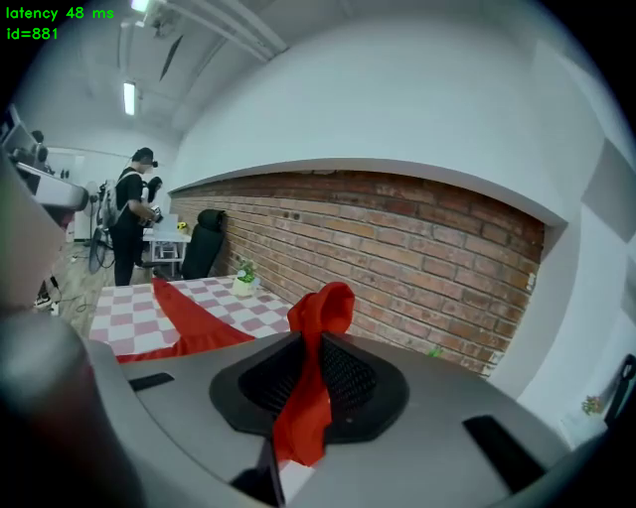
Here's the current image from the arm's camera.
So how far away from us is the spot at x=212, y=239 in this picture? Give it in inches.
39.9 inches

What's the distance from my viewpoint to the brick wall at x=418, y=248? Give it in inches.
18.4 inches

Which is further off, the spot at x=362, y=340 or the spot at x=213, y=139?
the spot at x=213, y=139

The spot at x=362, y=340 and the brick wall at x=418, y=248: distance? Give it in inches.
20.4 inches

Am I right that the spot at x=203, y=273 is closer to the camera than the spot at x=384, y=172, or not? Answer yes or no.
no

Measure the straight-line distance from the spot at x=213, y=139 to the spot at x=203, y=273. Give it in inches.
52.9 inches

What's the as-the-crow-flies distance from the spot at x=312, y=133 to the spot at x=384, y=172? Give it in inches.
13.3 inches

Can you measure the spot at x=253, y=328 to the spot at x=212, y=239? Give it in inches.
33.6 inches

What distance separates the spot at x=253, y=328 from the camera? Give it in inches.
20.0 inches

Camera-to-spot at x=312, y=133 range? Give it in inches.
20.4 inches

